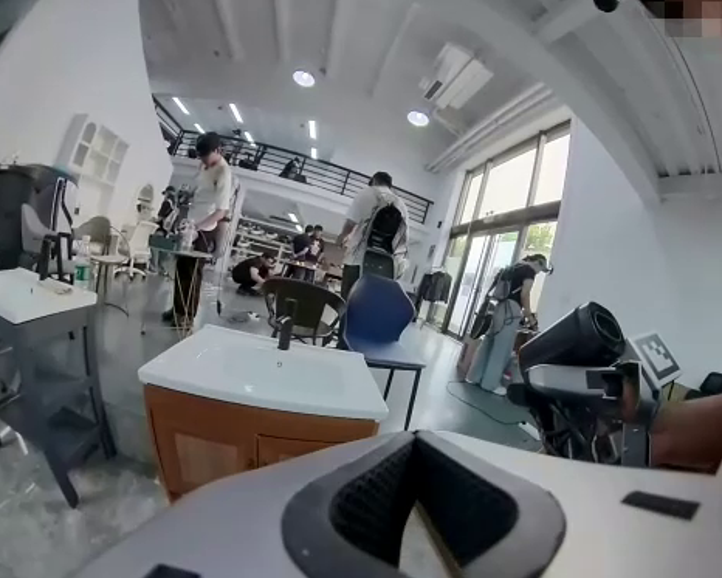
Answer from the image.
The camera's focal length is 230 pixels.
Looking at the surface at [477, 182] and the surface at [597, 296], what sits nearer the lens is the surface at [597, 296].
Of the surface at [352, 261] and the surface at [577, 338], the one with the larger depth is the surface at [352, 261].
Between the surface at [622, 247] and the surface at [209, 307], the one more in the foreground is the surface at [622, 247].
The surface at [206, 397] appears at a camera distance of 1.6ft.
